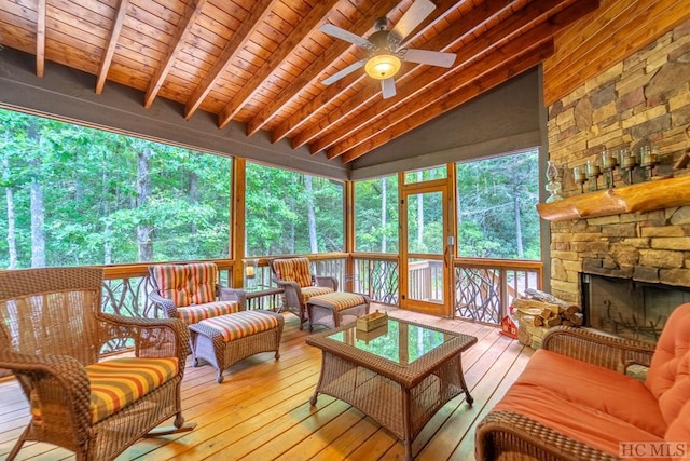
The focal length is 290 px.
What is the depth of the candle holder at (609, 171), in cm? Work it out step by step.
Edge pixels: (608, 150), (612, 188)
Real size ≈ 36.0 cm
Apparent size = √((612 - 608)² + (188 - 150)²) = 38 px
Depth = focal length × real size / apparent size = 290 × 36.0 / 38 = 274.7 cm
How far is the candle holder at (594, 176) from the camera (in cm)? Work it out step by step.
Edge pixels: (591, 160), (595, 191)
Real size ≈ 29.8 cm
Apparent size = √((595 - 591)² + (191 - 160)²) = 31 px
Depth = focal length × real size / apparent size = 290 × 29.8 / 31 = 278.8 cm
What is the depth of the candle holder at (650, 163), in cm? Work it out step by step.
Edge pixels: (648, 146), (650, 180)
Real size ≈ 27.9 cm
Apparent size = √((650 - 648)² + (180 - 146)²) = 34 px
Depth = focal length × real size / apparent size = 290 × 27.9 / 34 = 238.0 cm
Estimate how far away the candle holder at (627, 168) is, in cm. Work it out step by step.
Edge pixels: (627, 149), (628, 184)
Real size ≈ 30.7 cm
Apparent size = √((628 - 627)² + (184 - 149)²) = 35 px
Depth = focal length × real size / apparent size = 290 × 30.7 / 35 = 254.4 cm
